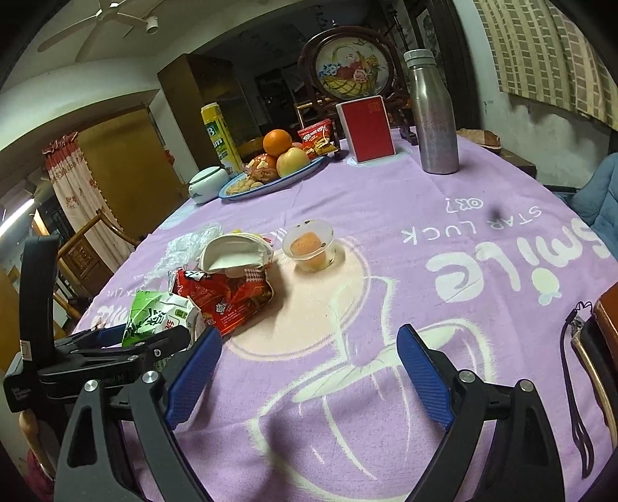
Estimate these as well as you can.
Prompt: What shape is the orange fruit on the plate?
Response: The orange fruit is round, like a ball.

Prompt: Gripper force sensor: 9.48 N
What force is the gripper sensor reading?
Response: The gripper force sensor reads 9.48 N.

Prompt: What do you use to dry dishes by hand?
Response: A dish towel

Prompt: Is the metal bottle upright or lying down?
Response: Upright

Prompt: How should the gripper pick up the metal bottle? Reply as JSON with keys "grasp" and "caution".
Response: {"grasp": "around the middle of the body, from the side", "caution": "keep it upright in case it holds liquid"}

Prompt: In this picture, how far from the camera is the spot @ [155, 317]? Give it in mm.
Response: 161

